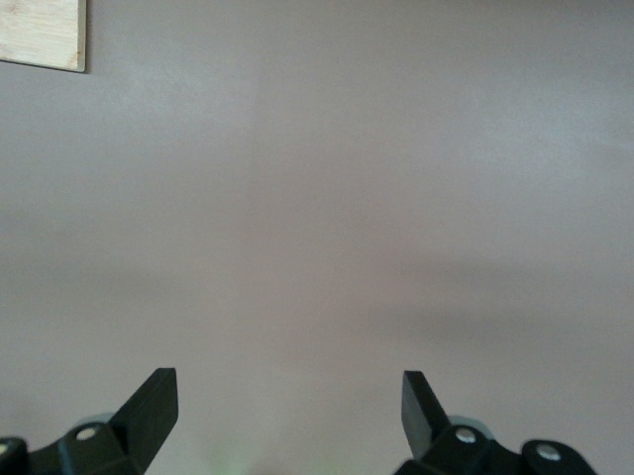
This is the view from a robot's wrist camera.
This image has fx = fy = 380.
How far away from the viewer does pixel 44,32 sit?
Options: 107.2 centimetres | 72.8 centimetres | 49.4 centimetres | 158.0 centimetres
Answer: 49.4 centimetres
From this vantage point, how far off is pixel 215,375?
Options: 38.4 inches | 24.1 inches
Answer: 24.1 inches
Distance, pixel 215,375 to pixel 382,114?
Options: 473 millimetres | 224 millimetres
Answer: 473 millimetres
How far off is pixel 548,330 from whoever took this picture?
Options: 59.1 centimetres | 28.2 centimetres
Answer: 59.1 centimetres
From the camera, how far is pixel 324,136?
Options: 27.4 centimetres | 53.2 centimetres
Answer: 53.2 centimetres
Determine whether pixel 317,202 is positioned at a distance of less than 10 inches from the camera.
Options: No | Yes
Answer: No
